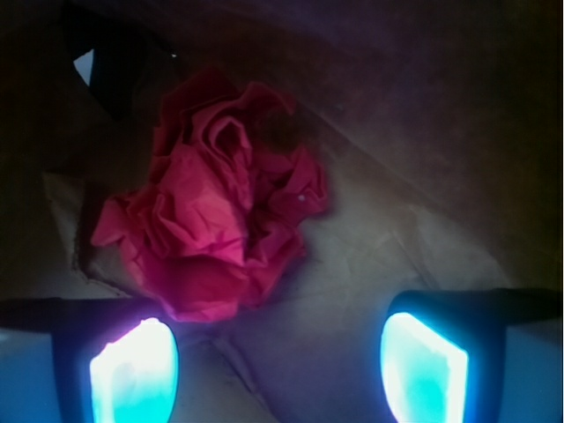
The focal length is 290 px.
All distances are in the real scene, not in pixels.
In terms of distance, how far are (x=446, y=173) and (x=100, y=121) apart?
120 mm

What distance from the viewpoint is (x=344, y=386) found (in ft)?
0.287

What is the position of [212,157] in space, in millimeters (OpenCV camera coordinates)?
(-12, -13, 64)

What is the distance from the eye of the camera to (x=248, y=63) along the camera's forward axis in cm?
7.7

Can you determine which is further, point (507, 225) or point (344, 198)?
point (344, 198)

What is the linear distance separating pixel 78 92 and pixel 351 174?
10.4cm

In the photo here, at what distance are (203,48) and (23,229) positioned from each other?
91 mm

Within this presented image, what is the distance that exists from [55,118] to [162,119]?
0.058 metres

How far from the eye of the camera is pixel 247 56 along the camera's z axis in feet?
0.248

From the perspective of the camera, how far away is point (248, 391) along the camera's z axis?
0.291 ft

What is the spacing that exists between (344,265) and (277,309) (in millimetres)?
28

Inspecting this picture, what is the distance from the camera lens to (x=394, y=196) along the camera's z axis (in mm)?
98

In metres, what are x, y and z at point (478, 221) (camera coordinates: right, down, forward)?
(0.061, 0.002, 0.081)

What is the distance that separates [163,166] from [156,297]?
0.037 m

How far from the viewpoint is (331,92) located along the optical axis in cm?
7.9

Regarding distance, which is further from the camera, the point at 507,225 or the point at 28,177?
the point at 28,177

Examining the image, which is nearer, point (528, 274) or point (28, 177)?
point (528, 274)

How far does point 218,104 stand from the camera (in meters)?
0.071

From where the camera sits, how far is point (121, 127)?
0.107m

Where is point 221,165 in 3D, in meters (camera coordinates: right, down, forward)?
(-0.010, -0.011, 0.063)

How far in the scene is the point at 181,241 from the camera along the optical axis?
70 millimetres
